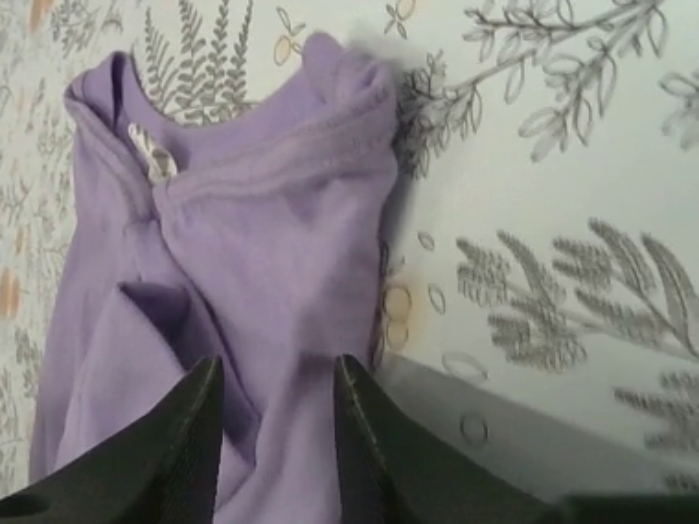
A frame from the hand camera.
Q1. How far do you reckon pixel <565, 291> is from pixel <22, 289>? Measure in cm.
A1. approximately 41 cm

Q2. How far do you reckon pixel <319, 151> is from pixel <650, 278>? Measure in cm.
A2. approximately 7 cm

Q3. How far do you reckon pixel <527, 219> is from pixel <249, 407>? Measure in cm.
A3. approximately 9 cm

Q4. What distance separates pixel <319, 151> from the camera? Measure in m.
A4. approximately 0.16 m

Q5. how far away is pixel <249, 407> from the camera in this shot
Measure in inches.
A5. approximately 7 in

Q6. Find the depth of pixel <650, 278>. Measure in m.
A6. approximately 0.11 m

